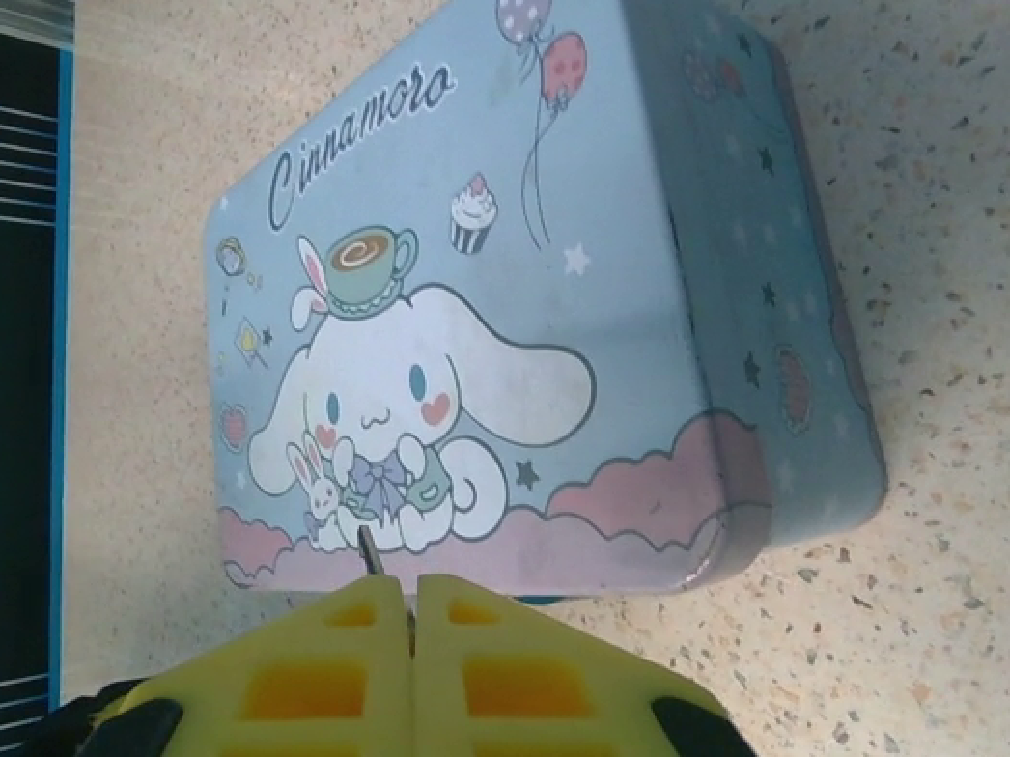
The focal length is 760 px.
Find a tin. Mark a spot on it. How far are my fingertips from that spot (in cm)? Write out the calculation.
Where the fingertips would meet: at (413, 616), depth ≈ 9.3 cm
Tin: at (555, 252), depth ≈ 14.2 cm
Ahead = object depth − fingertip depth = 14.2 − 9.3 = 4.9 cm
Right of the fingertips ≈ 2.7 cm
Down from the fingertips ≈ -5.0 cm
Distance = √(ahead² + right² + down²) = √(4.9² + 2.7² + (-5.0)²) = 7.5 cm
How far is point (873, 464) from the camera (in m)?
0.16
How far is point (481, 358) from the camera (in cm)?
15.5
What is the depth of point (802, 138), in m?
0.18
